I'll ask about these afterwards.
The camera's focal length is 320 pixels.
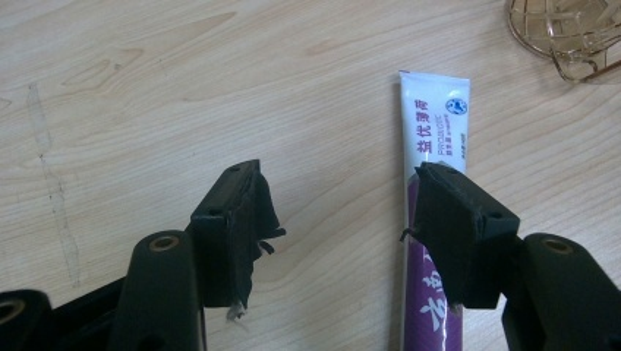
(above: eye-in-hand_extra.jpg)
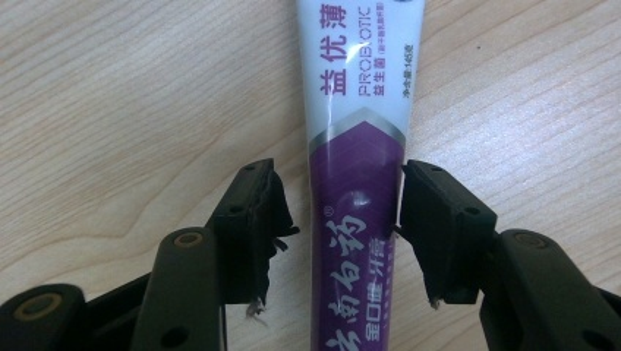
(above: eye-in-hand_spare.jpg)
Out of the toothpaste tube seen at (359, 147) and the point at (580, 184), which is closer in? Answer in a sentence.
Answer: The toothpaste tube seen at (359, 147) is closer to the camera.
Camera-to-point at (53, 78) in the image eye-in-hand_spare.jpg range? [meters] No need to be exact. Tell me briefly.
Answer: Roughly 0.12 meters.
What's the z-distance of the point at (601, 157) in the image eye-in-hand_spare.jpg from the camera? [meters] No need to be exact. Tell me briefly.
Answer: Roughly 0.12 meters from the viewpoint.
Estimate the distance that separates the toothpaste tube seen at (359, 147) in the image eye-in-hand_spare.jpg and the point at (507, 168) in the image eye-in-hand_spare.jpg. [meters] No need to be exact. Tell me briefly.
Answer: Roughly 0.06 meters in a straight line.
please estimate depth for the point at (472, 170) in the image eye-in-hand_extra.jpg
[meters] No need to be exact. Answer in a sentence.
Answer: The depth is 0.20 meters.
